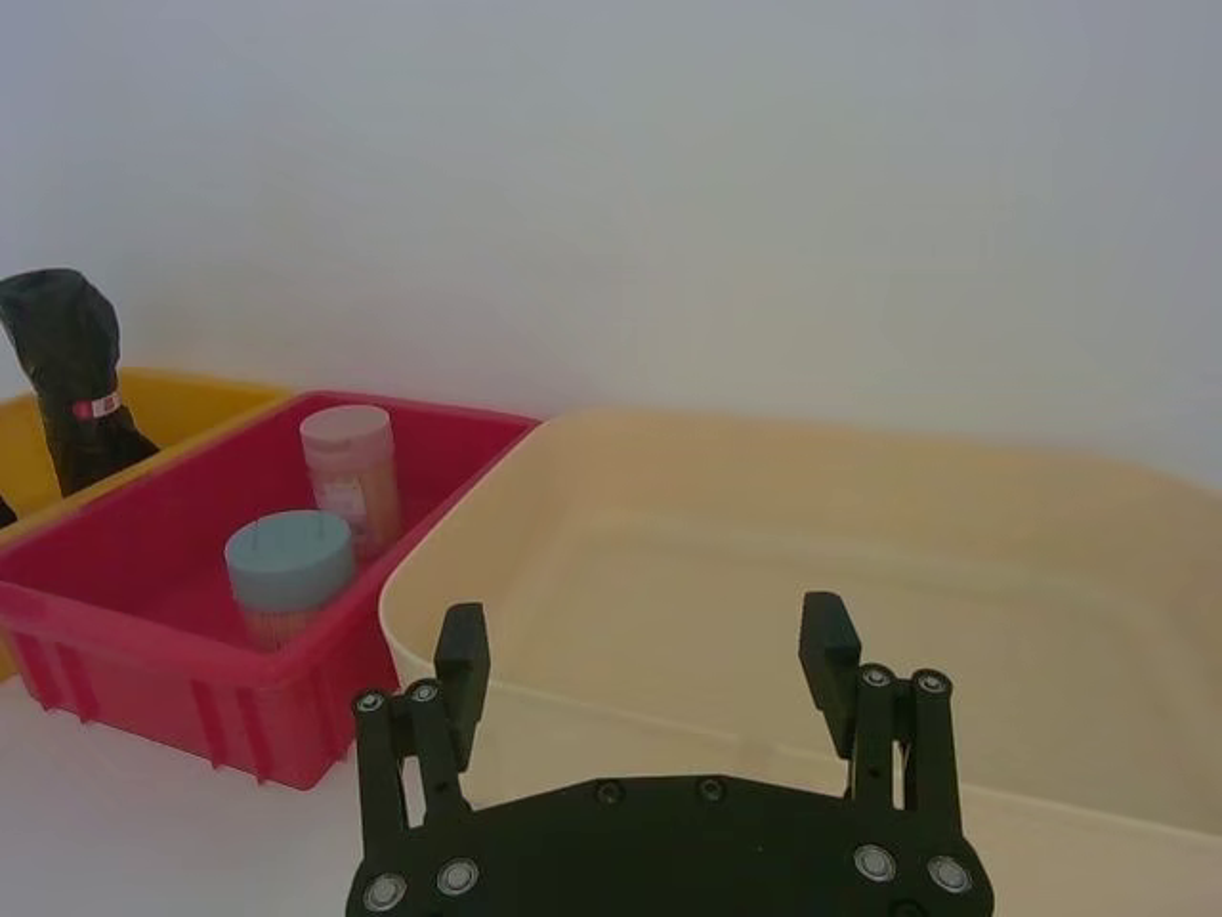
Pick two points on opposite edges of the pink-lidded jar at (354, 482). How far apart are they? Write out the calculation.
True span ≈ 4.5 cm
Opposite edges: (314, 490), (395, 475)
Span in pixels = √((395 − 314)² + (490 − 475)²) = 82 px
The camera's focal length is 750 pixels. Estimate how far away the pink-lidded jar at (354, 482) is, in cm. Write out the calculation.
Distance from the camera = focal length × true span ÷ span in pixels = 750 × 4.5 ÷ 82 = 41.2 cm
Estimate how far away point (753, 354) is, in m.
0.440
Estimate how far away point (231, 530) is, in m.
0.445
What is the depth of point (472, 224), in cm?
45.3
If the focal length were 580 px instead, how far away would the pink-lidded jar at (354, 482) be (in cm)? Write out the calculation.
Distance from the camera = focal length × true span ÷ span in pixels = 580 × 4.5 ÷ 82 = 31.8 cm
